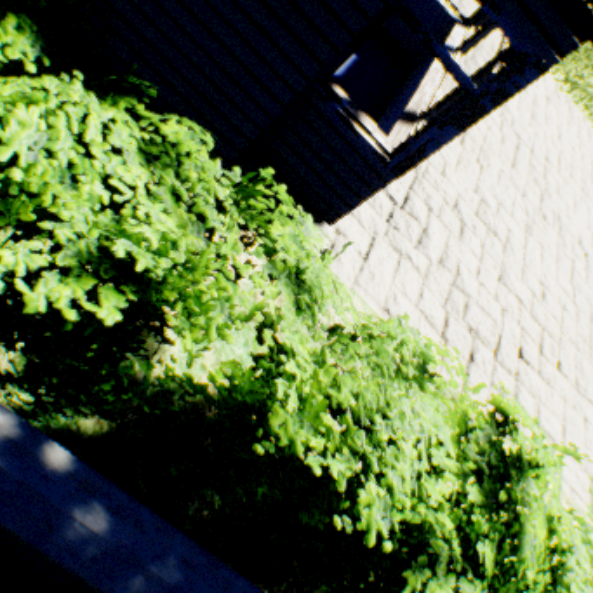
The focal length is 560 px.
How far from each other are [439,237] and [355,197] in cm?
194

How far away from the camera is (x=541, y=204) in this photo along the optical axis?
8993 millimetres

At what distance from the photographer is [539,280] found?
787cm

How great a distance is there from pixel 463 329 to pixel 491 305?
812 mm

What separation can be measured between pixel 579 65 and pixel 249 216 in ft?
50.2

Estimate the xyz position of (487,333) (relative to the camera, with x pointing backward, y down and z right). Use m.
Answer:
(-6.55, 0.42, 2.31)

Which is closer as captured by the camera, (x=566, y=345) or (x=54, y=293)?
(x=54, y=293)

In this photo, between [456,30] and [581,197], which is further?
[581,197]

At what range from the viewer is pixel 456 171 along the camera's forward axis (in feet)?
25.0

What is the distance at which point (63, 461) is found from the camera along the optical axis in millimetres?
2727

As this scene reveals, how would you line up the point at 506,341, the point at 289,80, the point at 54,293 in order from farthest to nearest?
the point at 506,341 → the point at 289,80 → the point at 54,293

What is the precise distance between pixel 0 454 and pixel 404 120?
427cm

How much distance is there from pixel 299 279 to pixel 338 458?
99cm

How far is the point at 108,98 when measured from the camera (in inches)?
98.2

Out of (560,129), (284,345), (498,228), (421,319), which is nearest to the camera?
(284,345)

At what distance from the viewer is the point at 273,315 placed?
2.59 meters

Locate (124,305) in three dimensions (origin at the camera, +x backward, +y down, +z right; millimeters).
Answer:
(-2177, 18, -627)

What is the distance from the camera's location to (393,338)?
329cm

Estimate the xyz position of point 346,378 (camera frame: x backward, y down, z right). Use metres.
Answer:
(-2.74, 0.38, 0.26)

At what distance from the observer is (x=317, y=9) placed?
11.7 feet

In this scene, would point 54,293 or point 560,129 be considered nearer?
point 54,293

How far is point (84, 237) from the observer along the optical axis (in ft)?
7.06

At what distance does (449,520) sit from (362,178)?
3.24 meters
